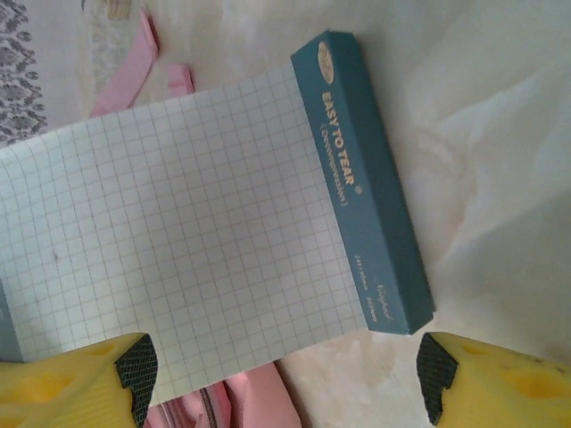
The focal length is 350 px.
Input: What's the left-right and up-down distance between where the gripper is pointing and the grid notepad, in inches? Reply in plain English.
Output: Needs 1.5 inches to the left and 0.8 inches up to point at the grid notepad.
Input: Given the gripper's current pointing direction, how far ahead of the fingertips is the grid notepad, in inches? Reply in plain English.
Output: Roughly 1.4 inches ahead of the tips.
